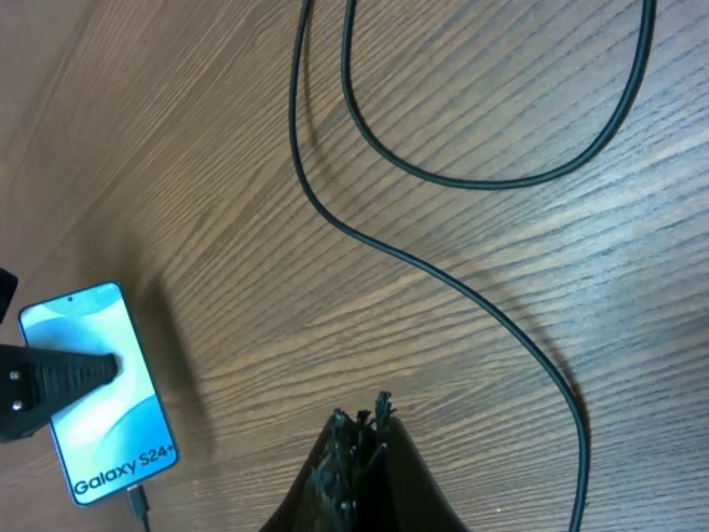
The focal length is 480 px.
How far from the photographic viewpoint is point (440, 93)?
26.5 cm

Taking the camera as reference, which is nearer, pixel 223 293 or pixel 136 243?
pixel 223 293

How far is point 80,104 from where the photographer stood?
0.506m

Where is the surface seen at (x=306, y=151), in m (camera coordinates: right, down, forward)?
(-0.032, -0.077, 0.326)

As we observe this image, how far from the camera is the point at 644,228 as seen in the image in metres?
0.211

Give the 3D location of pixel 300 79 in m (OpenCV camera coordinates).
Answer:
(-0.036, -0.126, 0.325)

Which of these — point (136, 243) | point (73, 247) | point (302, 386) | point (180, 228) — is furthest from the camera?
point (73, 247)

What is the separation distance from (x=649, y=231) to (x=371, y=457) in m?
0.192

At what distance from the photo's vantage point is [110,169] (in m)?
0.480

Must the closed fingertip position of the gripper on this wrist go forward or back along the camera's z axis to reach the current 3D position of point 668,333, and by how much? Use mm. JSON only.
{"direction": "forward", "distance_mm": 114}

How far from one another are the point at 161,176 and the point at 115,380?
0.575 ft

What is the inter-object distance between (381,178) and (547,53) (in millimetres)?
112

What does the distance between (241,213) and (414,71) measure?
170mm

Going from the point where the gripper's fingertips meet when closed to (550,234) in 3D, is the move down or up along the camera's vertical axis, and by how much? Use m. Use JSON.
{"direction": "up", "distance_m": 0.050}

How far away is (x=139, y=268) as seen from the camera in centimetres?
46.1

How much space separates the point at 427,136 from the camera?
0.891 ft

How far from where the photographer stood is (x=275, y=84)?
1.113 feet

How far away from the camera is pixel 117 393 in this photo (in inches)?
14.95

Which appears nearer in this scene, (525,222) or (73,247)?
(525,222)

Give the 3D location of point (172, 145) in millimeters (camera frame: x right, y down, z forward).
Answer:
(-155, -103, 416)

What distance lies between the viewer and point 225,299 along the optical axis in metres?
0.390

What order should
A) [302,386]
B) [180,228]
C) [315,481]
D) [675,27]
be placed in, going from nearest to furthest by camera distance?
[315,481], [675,27], [302,386], [180,228]

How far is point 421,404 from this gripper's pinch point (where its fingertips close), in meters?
0.204

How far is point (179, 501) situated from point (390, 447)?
0.458 metres

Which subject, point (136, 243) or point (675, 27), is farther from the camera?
point (136, 243)

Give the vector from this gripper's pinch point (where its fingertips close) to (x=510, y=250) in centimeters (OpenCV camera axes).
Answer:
(7.8, -4.3, 15.4)

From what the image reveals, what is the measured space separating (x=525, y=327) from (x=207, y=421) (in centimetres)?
29.3
